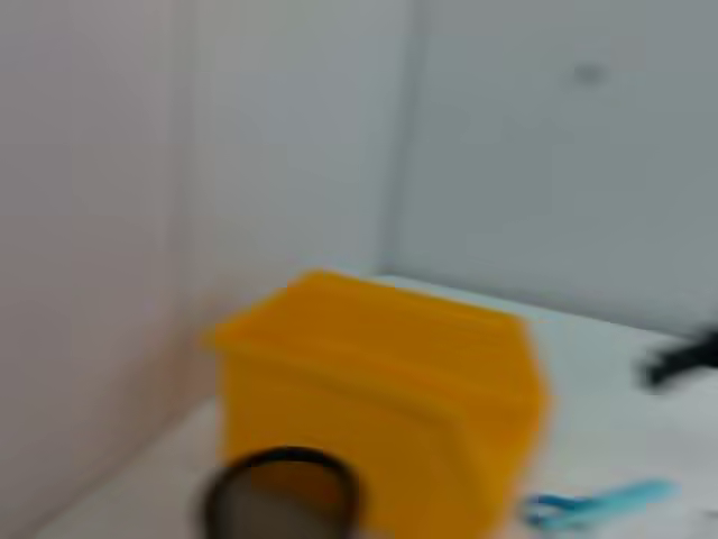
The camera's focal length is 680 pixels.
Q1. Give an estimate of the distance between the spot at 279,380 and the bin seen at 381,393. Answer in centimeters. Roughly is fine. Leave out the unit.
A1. 7

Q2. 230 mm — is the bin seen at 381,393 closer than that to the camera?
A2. no

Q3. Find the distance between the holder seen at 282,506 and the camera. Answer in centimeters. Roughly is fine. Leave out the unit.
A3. 38

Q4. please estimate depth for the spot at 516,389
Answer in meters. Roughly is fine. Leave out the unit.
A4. 0.51

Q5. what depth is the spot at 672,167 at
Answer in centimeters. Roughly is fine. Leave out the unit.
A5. 72

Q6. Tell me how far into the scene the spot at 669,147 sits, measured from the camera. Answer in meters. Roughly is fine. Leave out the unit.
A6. 0.72

